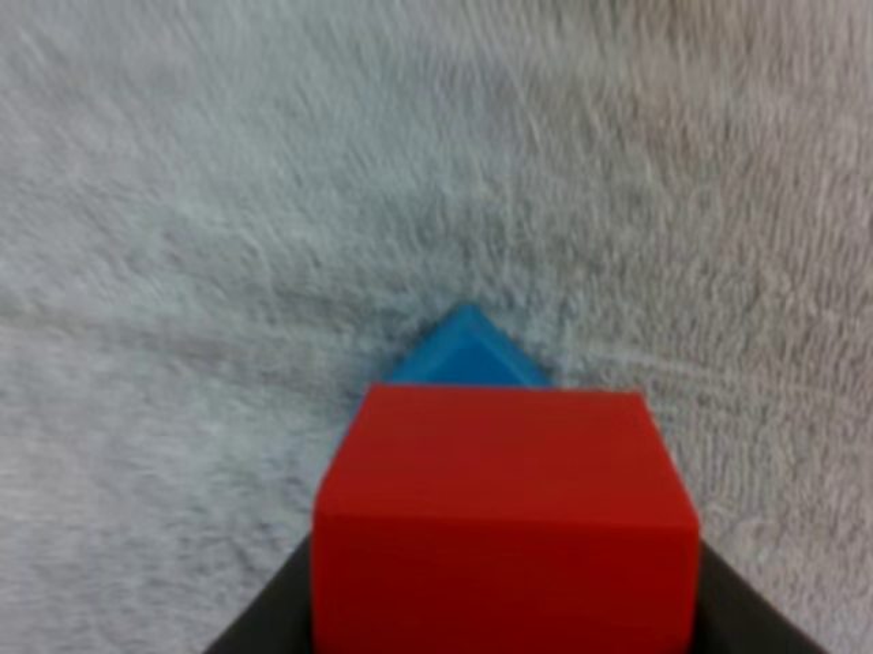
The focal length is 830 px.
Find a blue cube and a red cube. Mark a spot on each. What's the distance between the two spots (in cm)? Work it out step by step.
Blue cube: at (468, 357), depth ≈ 17.1 cm
Red cube: at (505, 525), depth ≈ 7.9 cm
Difference in the image plane ≈ 1.4 cm
Depth difference = 17.1 − 7.9 = 9.2 cm
Distance = √(difference in the image plane² + depth difference²) = √(1.4² + 9.2²) = 9.3 cm
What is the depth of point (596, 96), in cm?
18.3
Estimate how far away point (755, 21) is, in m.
0.179
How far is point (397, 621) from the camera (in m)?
0.082
